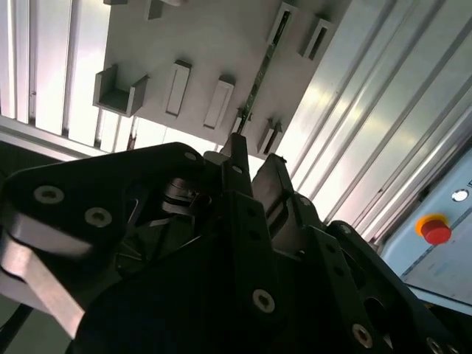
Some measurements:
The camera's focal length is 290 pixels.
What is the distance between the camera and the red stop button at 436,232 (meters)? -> about 0.338 m
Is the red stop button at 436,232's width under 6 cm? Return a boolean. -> true
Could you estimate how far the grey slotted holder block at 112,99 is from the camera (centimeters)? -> about 29.7 cm
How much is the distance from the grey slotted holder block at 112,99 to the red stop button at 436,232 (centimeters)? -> about 39.2 cm
